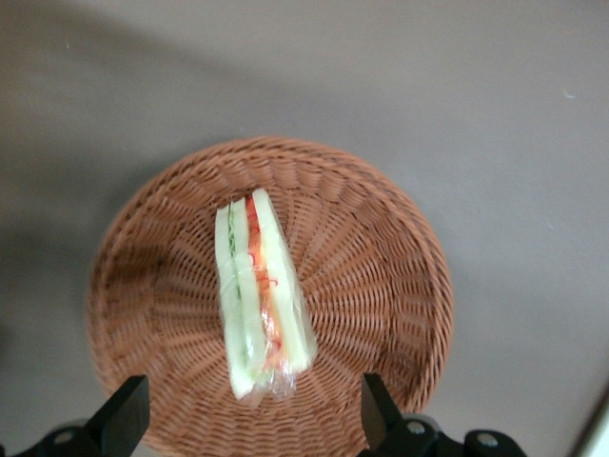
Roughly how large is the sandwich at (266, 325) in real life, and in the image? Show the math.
True span ≈ 15.1 cm
Edge pixels: (241, 198), (280, 395)
Span in the image = sqrt((280 - 241)^2 + (395 - 198)^2) = 201 px
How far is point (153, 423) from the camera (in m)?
0.307
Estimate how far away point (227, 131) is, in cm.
32.3
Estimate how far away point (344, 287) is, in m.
0.328
